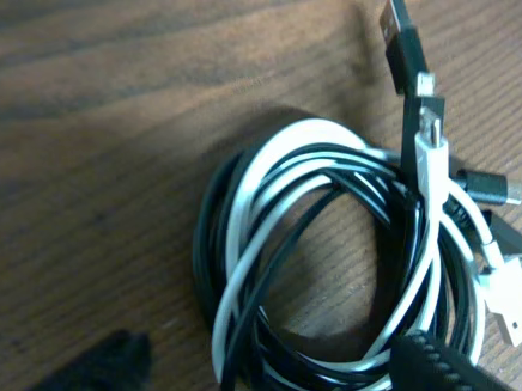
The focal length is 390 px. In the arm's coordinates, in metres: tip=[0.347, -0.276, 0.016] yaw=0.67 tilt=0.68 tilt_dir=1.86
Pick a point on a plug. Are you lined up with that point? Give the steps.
Plug: pixel (502, 281)
Spot straight below the gripper: (264, 351)
Error right in the picture ≈ 0.078 m
Error up in the picture ≈ 0.018 m
Picture right, in the arm's axes = (cos(yaw), sin(yaw)) = (cos(0.67), sin(0.67)) = (0.784, 0.621)
Picture up, in the arm's axes = (-sin(yaw), cos(yaw)) = (-0.621, 0.784)
Move = error right · picture right + error up · picture up = 0.078 · (0.784, 0.621) + 0.018 · (-0.621, 0.784) = (0.050, 0.063) m
Target = tip + move = (0.347, -0.276) + (0.050, 0.063) = (0.397, -0.213) m
Distance to move = √(0.050² + 0.063²) = 0.080 m
Lined up (within 0.02 m)? 0.080 ≥ 0.02, so no
